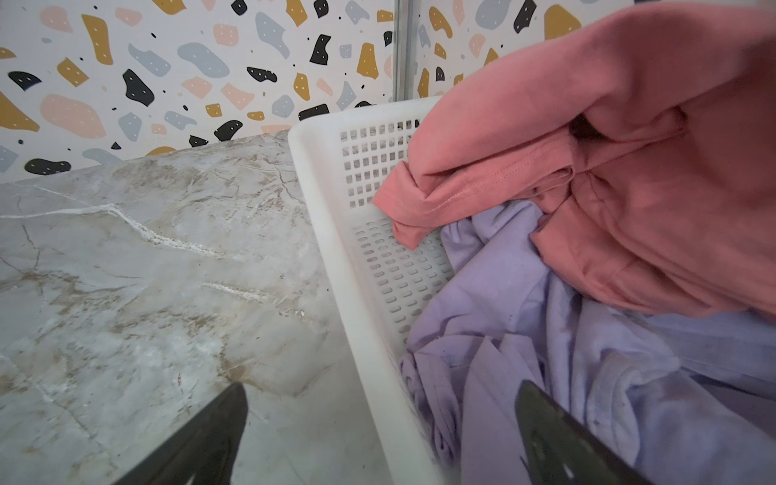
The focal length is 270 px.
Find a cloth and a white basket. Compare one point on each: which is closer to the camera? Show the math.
Cloth: at (653, 190), depth ≈ 15.1 cm
White basket: at (348, 147), depth ≈ 27.3 cm
Comparison: 15.1 < 27.3
Closer: cloth
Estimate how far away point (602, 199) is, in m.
0.182
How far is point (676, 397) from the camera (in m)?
0.135
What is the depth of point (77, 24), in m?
0.330
